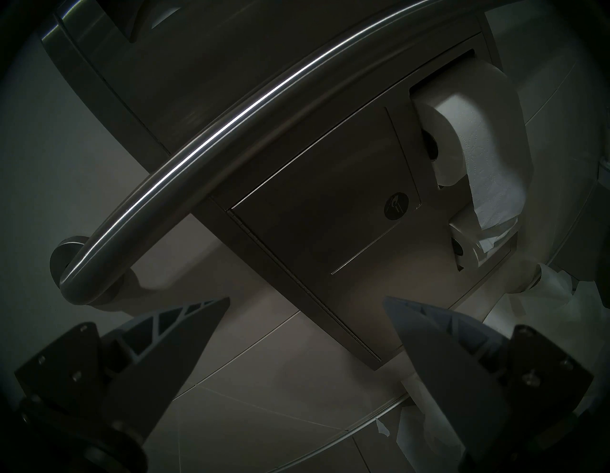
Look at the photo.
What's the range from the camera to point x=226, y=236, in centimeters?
About 24.0 centimeters.

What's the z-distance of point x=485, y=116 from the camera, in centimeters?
About 21.1 centimeters.

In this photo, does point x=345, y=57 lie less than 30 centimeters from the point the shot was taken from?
Yep.

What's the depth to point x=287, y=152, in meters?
About 0.224 meters.

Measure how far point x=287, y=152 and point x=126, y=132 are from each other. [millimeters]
About 143 millimeters.

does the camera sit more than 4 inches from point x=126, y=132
Yep.

